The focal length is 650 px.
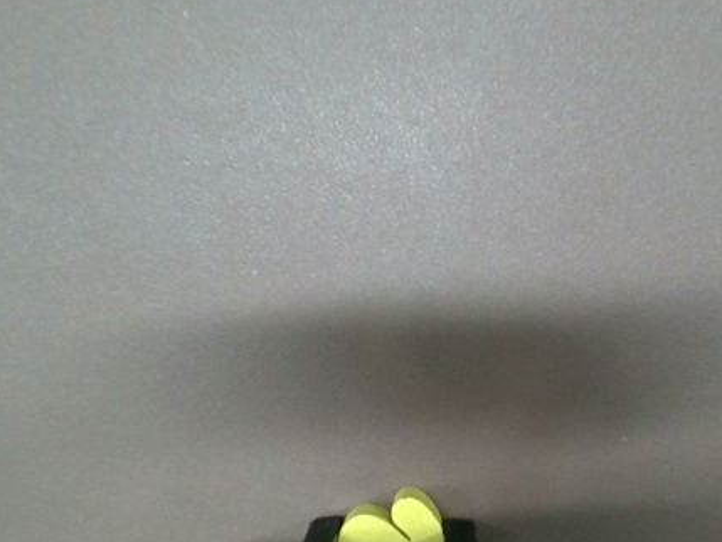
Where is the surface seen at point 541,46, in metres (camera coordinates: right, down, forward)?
(0.040, -0.050, 0.145)

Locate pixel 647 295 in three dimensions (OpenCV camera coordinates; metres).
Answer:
(0.066, 0.006, 0.144)

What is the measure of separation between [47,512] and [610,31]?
0.173 meters

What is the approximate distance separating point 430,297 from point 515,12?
6.6 cm

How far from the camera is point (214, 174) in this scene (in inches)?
6.08

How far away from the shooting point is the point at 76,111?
15.8 centimetres

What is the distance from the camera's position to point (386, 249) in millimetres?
150

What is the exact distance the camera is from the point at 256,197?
0.153 metres

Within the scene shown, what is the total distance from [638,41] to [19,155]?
0.143 metres

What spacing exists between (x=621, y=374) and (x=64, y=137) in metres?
0.139

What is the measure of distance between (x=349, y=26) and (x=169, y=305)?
0.076 m

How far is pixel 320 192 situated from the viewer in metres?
0.152

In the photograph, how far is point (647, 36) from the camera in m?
0.143

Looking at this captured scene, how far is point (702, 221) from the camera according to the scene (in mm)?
142

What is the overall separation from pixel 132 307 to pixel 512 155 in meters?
0.094

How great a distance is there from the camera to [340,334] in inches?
5.98

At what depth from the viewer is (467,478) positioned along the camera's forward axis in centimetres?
14.9

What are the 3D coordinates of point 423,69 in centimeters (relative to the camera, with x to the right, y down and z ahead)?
(1.4, -4.5, 14.8)
